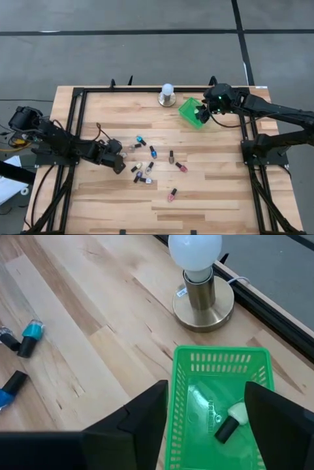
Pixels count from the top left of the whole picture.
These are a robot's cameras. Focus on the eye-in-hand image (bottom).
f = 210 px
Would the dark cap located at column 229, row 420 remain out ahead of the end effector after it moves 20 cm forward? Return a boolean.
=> False
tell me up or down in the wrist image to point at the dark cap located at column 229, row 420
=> Down.
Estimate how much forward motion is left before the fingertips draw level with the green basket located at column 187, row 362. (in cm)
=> 16.1 cm.
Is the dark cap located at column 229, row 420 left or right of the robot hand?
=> Right.
